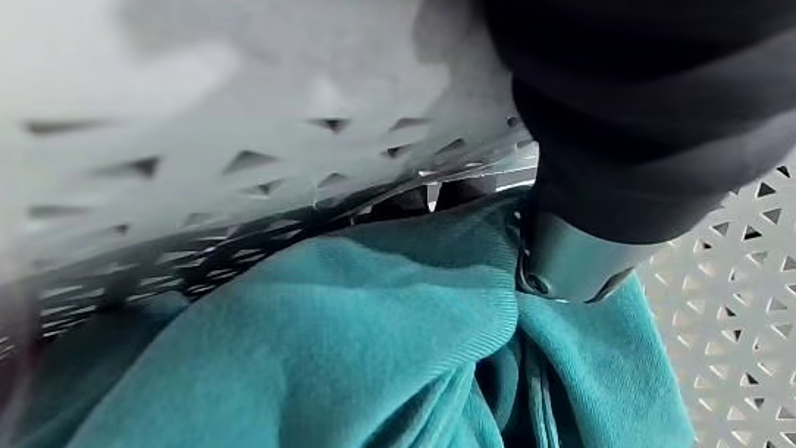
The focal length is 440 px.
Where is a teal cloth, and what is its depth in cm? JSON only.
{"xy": [370, 382], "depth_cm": 7.1}
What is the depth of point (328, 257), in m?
0.08
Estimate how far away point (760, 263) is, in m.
0.15
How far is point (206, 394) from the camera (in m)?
0.07
